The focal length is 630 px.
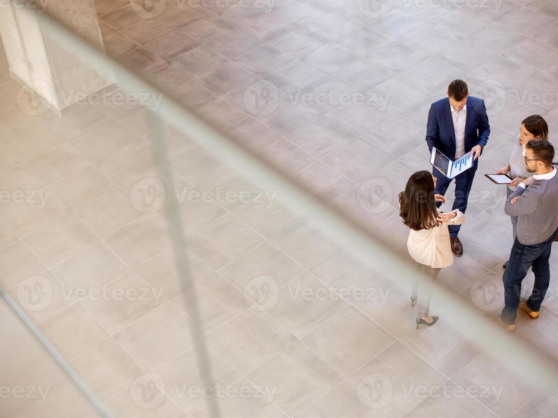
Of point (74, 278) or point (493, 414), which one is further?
point (493, 414)

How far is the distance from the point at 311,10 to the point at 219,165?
7310 mm

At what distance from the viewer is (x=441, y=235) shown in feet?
12.0

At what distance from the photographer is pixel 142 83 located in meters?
1.34

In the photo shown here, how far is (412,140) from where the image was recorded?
19.4 ft

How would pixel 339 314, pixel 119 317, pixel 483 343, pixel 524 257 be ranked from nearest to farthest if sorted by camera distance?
pixel 483 343
pixel 119 317
pixel 339 314
pixel 524 257

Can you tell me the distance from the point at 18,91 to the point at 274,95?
16.8ft

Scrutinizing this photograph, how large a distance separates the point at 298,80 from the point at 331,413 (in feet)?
14.9

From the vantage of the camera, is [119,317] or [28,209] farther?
[119,317]

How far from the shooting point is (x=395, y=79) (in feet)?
22.0

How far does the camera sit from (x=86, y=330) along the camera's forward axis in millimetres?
1828

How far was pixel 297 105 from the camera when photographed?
252 inches

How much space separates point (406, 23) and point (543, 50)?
1616mm

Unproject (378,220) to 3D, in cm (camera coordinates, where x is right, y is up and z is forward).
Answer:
(82, -10, 517)

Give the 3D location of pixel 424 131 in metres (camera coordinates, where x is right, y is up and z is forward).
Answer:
(1.40, 0.75, 6.00)

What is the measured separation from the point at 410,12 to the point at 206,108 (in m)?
3.12

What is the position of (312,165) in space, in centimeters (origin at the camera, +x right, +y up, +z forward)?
(31, 39, 568)

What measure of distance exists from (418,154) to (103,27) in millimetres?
4387

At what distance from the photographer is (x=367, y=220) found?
5.16 metres

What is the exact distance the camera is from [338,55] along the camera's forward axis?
711cm

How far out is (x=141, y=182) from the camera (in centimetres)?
125

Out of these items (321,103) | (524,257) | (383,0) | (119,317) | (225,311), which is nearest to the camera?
(225,311)

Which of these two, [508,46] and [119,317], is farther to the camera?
[508,46]
